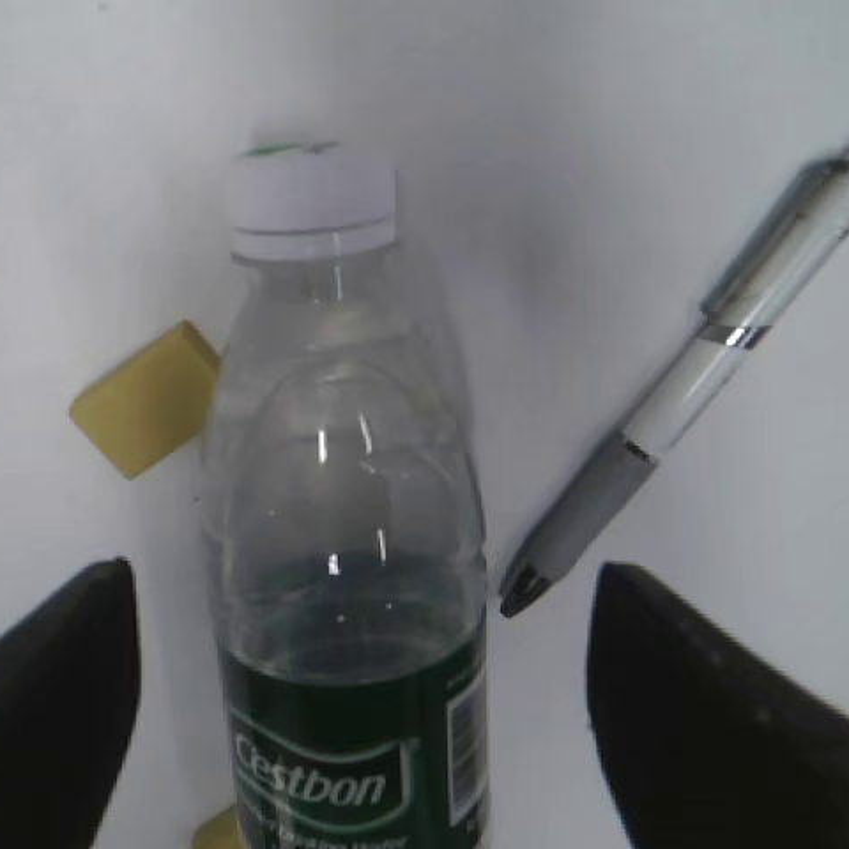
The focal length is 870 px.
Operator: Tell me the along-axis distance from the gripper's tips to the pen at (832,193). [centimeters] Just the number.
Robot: 9.1
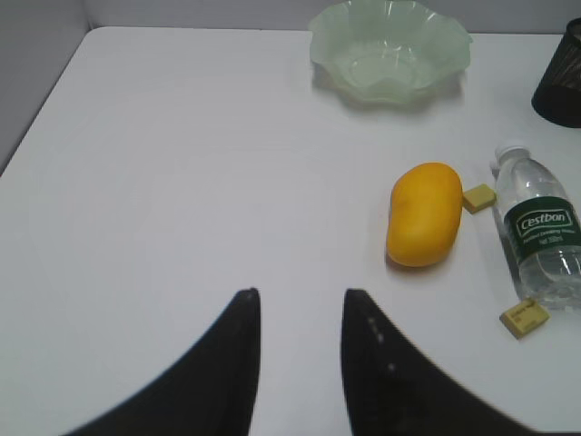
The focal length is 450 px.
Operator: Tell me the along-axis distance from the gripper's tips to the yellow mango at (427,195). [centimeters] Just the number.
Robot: 27.3
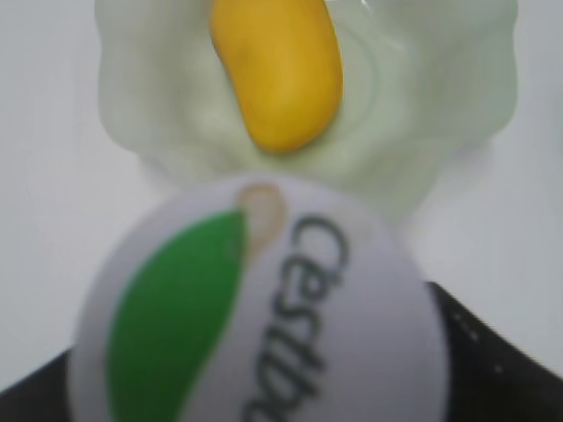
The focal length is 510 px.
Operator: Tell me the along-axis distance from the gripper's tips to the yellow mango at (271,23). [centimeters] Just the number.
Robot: 14.9
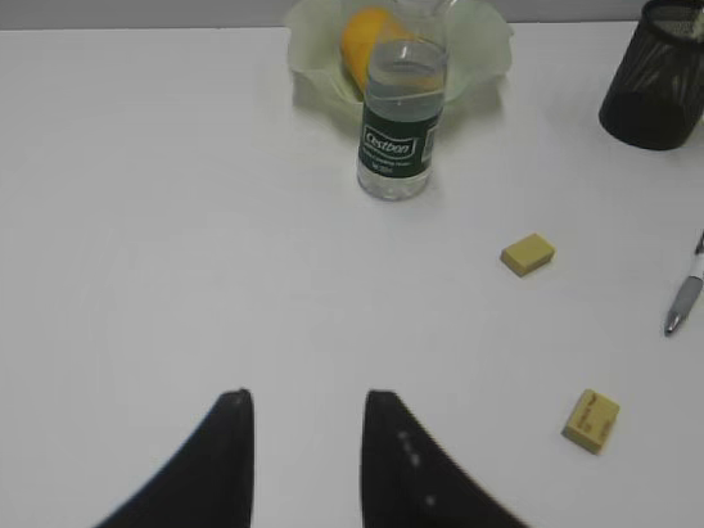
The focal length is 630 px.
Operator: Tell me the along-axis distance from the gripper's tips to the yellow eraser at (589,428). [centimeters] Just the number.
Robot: 20.9
